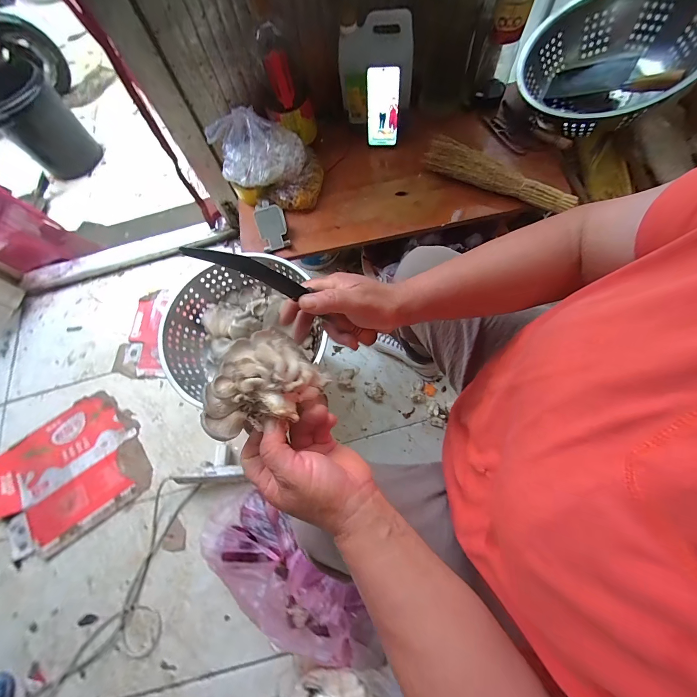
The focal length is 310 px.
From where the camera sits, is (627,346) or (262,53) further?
(262,53)

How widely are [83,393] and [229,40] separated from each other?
101.2 centimetres

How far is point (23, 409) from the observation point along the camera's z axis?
0.93 metres

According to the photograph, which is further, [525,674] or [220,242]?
[220,242]

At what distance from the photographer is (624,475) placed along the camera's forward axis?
17.8 centimetres

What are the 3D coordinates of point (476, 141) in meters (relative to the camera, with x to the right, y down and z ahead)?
(0.324, -0.525, 0.777)

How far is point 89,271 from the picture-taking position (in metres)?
1.06

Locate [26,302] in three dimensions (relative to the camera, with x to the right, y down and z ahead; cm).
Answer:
(-113.7, -16.2, 107.9)

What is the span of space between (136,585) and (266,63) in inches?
48.08

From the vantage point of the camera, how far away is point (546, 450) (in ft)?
0.72

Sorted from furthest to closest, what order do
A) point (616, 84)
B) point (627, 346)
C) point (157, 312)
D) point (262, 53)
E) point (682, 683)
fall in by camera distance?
point (157, 312), point (616, 84), point (262, 53), point (627, 346), point (682, 683)

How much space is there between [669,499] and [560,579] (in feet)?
0.27

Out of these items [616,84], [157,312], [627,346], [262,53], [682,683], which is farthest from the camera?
[157,312]

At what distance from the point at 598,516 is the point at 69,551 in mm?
1139

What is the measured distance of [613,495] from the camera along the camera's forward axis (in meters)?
0.18

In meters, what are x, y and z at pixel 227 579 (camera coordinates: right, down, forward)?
(-0.241, 0.460, 0.609)

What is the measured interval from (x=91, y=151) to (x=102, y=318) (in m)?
1.17

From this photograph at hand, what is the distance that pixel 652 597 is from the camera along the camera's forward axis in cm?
15.4

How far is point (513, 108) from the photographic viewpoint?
77.4 centimetres

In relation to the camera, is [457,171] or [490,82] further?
[490,82]

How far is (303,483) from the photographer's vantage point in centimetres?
24.3

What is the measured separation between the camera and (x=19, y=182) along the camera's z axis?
64.67 inches

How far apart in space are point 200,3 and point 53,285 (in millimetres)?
986
